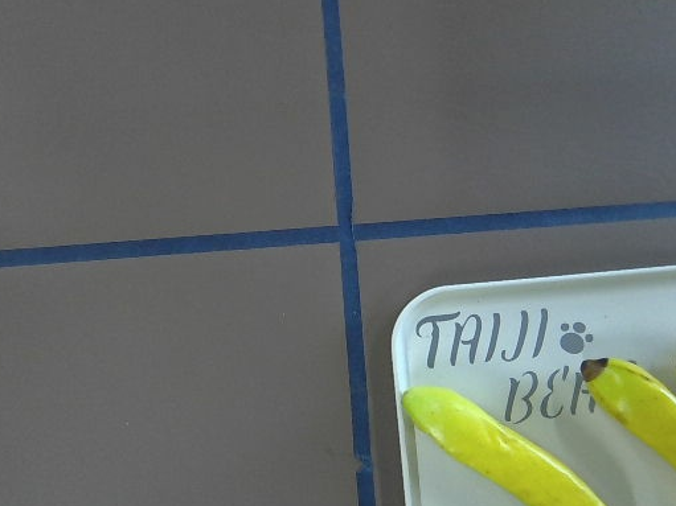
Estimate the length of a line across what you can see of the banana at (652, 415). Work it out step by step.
Actual size ≈ 2.9 cm
Edges: (635, 434), (672, 395)
Apparent size = √((672 - 635)² + (434 - 395)²) = 54 px
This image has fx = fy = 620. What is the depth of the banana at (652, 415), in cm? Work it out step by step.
Depth = focal length · actual size / apparent size = 620 · 2.9 / 54 = 33.3 cm
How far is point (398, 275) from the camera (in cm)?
36.2
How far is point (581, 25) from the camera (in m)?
0.363
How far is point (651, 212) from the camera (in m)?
0.365
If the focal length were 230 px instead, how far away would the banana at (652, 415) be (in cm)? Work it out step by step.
Depth = focal length · actual size / apparent size = 230 · 2.9 / 54 = 12.4 cm
